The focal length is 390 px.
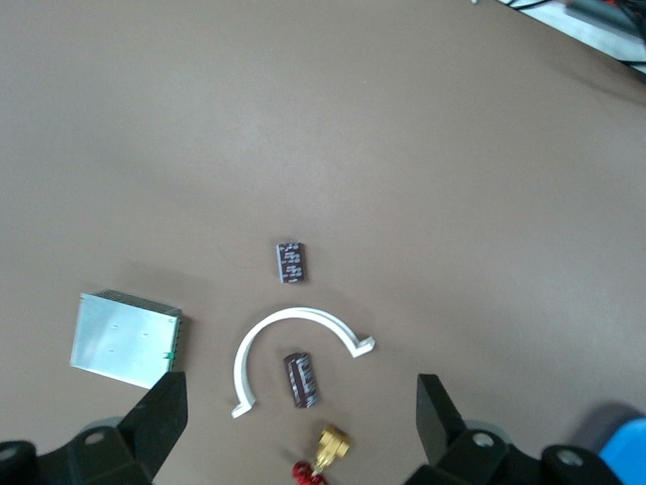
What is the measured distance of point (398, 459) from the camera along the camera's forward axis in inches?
19.28

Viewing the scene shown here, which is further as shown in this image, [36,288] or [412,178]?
[36,288]

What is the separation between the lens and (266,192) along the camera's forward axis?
491 millimetres

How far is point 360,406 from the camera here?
492mm

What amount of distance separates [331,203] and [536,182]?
0.240m

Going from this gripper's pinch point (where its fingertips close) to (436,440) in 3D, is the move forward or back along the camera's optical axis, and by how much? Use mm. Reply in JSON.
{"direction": "back", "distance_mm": 43}

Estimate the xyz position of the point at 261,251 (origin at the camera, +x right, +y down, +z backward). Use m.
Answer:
(-0.081, 0.005, -0.497)

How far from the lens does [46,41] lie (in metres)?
0.516

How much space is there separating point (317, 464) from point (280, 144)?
39.3 cm

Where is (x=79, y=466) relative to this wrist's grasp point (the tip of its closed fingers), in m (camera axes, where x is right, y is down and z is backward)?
(-0.050, -0.008, 0.069)

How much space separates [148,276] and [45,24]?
0.360 m

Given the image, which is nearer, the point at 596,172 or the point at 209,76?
the point at 596,172

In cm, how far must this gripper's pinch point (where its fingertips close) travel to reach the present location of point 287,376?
35.6

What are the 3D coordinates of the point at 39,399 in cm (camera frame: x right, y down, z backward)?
(-40.5, 21.6, -54.9)

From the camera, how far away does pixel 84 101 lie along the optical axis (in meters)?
0.515

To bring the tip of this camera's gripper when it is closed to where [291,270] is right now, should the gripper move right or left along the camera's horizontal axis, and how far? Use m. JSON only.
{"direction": "left", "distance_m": 0.031}

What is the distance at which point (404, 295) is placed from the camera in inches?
18.79

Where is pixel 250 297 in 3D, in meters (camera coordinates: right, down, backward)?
(-0.097, 0.065, -0.502)

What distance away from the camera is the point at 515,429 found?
470 millimetres

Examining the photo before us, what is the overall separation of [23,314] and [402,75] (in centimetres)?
60.1

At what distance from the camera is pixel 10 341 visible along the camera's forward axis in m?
0.549

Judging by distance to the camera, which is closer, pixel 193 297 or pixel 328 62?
pixel 328 62

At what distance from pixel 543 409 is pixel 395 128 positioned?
1.246ft

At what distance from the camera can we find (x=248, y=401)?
0.490 meters

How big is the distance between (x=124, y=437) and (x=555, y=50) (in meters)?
0.534
